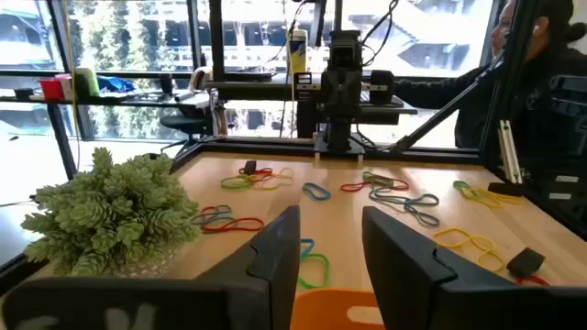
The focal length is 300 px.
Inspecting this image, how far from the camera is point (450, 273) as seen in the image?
2.37 inches

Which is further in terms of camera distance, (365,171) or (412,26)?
(412,26)

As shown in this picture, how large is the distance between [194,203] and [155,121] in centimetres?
341.8

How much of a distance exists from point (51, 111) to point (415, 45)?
122.90 inches

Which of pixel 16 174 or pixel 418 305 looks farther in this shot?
pixel 16 174

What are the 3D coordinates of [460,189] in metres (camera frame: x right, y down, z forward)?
(0.330, 0.042, 0.591)

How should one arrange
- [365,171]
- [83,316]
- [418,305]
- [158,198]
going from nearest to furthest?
[83,316]
[418,305]
[158,198]
[365,171]

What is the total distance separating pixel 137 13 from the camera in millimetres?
2740

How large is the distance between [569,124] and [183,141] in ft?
10.508

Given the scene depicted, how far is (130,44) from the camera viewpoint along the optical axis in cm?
283.4

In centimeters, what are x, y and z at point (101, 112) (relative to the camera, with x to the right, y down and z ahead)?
(-223.8, -64.2, 338.3)

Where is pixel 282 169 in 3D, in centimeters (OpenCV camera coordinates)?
(-3.2, 0.2, 68.6)

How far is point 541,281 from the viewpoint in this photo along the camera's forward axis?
1.129 ft

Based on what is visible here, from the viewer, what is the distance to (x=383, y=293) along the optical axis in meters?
0.086

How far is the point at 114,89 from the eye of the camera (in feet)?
7.298

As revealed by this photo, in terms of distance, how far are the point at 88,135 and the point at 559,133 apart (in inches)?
164.01

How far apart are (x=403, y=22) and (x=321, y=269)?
275.4 cm

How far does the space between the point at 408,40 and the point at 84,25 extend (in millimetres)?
3024

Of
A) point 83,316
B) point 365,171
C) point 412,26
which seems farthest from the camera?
point 412,26

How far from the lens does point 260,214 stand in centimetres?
48.6

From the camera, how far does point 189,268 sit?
1.176ft

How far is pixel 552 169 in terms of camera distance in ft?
2.281
